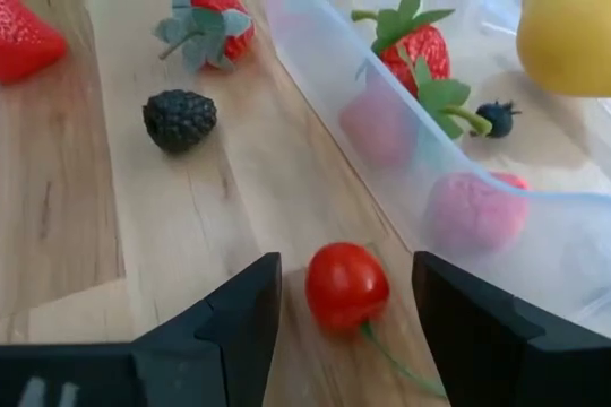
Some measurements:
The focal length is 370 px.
(1) If a laser dot intended for the blackberry at (180, 119) fell on the lemon at (588, 42), would the dot be off to the right or left of where it should be?
Solution: Right
(2) Suppose a gust pushed the blackberry at (180, 119) leftward in the camera's view. Would that bring it nearer to the red cherry at (345, 286) side to side?
Solution: No
(3) Suppose a robot drags the lemon at (588, 42) a little to the left. Relative to the image, is that away from the centre or toward the centre?
Solution: Toward the centre
(4) With a gradient filter shading the upper part of the frame, which of the blackberry at (180, 119) or the lemon at (588, 42) receives heavier shading?
Solution: The lemon
